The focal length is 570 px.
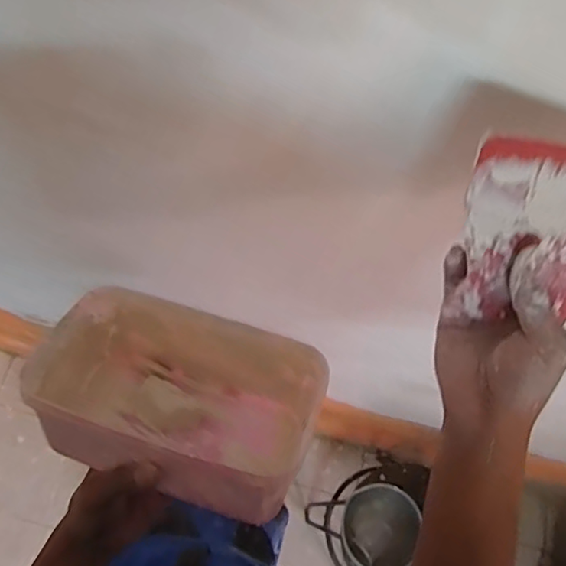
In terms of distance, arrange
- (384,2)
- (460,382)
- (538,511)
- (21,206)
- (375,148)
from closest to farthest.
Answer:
(384,2), (460,382), (375,148), (21,206), (538,511)

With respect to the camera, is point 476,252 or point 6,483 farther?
point 6,483

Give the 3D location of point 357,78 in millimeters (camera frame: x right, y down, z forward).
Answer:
(45, -124, 347)

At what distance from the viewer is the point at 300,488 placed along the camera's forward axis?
5.904 ft

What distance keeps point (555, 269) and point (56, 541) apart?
0.388 metres

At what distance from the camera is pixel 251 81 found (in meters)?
0.377

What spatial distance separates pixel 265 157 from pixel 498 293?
7.91 inches

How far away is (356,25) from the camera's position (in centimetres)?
31.0

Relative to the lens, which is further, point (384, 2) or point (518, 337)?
point (518, 337)

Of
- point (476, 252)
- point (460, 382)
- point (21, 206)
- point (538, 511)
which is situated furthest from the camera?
point (538, 511)

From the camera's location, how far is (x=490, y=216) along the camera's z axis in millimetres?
316

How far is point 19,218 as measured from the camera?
1.266 metres

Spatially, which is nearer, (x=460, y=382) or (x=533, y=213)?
(x=533, y=213)

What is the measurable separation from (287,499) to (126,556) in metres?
1.305

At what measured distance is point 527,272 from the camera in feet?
1.053

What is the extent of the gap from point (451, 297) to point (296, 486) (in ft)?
5.209

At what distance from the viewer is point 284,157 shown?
0.436m

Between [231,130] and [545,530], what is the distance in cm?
180.2

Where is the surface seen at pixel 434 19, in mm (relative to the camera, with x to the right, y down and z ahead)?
(77, -134, 292)

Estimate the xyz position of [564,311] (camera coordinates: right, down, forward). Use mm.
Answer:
(175, 18, 358)

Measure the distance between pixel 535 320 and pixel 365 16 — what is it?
0.191 m

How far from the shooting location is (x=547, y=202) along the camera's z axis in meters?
0.317

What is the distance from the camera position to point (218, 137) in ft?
1.439
